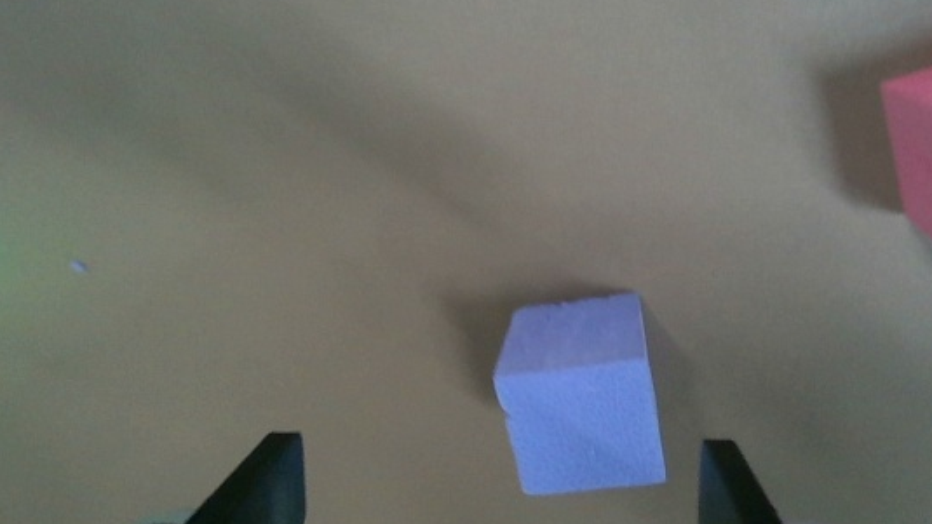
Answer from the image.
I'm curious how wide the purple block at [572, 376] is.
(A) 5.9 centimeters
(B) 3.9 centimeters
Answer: (A)
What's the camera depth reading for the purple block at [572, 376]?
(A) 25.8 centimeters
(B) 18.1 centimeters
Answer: (A)
